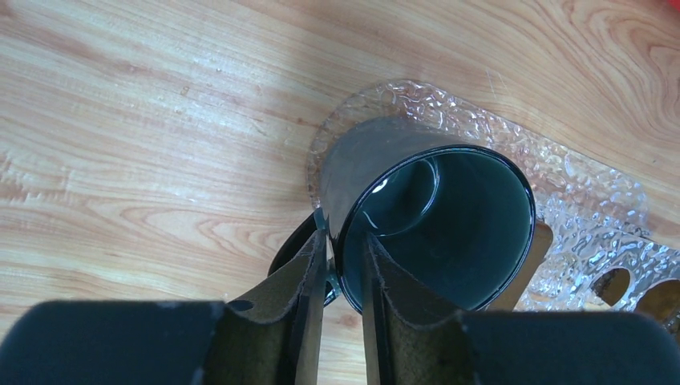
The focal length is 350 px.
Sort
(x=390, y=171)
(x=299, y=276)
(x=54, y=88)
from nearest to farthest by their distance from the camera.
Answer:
(x=299, y=276) → (x=390, y=171) → (x=54, y=88)

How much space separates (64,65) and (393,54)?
173mm

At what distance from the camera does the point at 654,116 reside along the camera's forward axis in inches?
9.99

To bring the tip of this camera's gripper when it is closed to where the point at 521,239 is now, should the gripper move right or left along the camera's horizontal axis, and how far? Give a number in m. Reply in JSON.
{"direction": "right", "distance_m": 0.081}

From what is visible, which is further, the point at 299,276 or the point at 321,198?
the point at 321,198

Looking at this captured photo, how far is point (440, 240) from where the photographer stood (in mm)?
205

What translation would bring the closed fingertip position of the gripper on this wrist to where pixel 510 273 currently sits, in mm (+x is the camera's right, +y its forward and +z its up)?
(77, 10, -19)

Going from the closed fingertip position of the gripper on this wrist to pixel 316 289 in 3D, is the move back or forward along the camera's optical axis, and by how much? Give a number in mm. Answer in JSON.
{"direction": "back", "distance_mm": 51}

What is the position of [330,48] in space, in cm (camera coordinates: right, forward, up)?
(-0.9, 19.4, 8.3)

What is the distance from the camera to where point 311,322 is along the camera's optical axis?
0.08 meters

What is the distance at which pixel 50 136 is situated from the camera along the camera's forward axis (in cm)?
18.4

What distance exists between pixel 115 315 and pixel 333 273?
0.12 m

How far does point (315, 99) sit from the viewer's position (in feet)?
0.67

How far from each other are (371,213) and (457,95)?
0.305ft

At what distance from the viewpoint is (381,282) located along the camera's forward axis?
0.292 ft

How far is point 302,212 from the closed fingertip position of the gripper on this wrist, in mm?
84

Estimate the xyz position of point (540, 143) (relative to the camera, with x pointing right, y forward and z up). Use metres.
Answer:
(0.136, 0.242, 0.037)

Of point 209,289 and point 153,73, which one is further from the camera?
point 209,289

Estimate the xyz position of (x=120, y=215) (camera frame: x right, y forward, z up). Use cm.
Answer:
(-13.5, 20.6, -1.2)

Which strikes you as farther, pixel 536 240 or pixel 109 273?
pixel 109 273

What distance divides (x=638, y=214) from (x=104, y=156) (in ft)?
1.29

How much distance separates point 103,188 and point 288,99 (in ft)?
0.39

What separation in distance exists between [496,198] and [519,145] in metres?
0.10

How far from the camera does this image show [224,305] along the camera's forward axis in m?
0.04

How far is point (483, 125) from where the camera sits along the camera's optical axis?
229 millimetres

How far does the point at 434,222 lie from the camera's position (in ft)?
0.71

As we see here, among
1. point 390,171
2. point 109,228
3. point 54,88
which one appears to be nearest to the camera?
point 390,171
